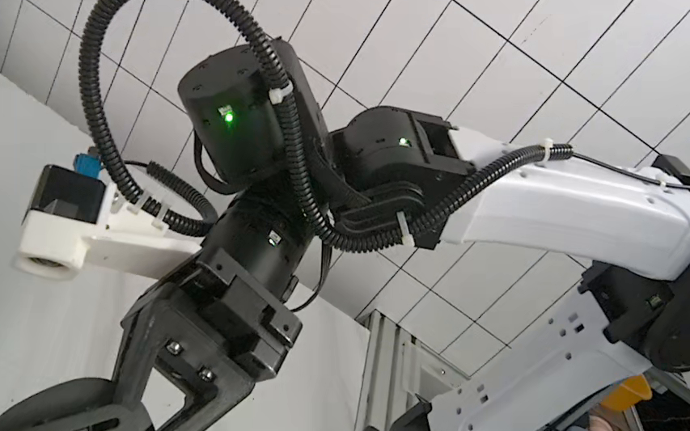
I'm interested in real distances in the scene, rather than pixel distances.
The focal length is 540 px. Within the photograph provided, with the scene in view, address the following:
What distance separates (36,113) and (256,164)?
57.5 centimetres

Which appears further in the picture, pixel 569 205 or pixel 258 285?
pixel 569 205

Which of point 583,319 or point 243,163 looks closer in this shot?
point 243,163

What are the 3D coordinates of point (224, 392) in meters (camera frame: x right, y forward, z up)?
(-0.061, 0.279, -0.083)

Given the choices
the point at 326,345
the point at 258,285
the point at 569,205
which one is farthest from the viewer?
the point at 326,345

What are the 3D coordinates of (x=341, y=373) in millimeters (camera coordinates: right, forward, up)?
(-7, 751, -194)

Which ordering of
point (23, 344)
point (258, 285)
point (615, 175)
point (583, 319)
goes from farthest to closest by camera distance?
point (23, 344), point (583, 319), point (615, 175), point (258, 285)

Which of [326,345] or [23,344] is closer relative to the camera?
[23,344]

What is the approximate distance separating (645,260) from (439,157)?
0.15 meters

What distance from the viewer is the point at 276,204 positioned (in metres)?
0.33

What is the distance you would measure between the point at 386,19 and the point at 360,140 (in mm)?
368

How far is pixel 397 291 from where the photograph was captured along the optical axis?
2.769 feet

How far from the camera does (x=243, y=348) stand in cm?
27.6

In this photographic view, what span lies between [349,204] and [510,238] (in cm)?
10.6

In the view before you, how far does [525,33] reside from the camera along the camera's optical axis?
2.124ft

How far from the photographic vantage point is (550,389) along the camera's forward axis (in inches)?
18.02

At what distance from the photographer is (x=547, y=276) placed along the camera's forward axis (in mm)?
797

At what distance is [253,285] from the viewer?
0.28m

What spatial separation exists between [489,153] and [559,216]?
55 millimetres

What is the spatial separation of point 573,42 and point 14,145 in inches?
27.50

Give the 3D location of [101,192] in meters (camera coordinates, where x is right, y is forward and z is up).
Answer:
(-0.126, 0.274, 0.012)

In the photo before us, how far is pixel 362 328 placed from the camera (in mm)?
834

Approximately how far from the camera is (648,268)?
1.238ft
